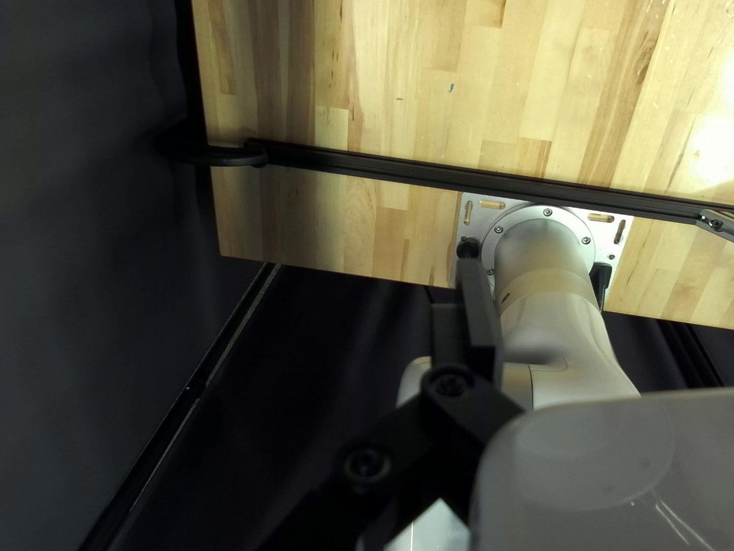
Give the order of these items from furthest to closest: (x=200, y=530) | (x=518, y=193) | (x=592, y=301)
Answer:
(x=200, y=530), (x=518, y=193), (x=592, y=301)

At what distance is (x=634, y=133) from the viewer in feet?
1.710

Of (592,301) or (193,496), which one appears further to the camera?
(193,496)

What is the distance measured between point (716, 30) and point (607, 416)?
535 millimetres

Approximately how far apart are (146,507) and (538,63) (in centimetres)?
67.9

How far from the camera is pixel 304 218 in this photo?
64.6 centimetres

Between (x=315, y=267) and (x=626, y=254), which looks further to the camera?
(x=315, y=267)

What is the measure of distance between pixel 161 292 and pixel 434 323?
25.22 inches

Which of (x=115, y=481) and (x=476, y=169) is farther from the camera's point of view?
(x=115, y=481)

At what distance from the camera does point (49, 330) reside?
0.536m

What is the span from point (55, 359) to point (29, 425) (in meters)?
0.062

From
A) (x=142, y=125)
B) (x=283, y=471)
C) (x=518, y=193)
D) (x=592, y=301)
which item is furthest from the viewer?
(x=283, y=471)

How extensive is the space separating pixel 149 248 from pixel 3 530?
0.310 meters

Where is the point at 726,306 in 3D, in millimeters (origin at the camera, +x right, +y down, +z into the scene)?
(424, 37, 604)

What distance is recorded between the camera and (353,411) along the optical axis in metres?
0.802

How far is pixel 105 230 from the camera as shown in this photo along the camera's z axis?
0.590m

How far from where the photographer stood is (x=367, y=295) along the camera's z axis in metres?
0.973

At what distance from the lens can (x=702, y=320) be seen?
0.620 meters

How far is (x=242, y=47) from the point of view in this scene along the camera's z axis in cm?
55.4

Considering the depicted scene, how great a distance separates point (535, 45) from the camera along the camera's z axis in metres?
0.498

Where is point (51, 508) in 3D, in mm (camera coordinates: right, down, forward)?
(-313, 234, 569)

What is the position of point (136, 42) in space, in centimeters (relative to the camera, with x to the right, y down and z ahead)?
(-23.8, -24.3, 59.3)

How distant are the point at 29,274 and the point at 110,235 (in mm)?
106
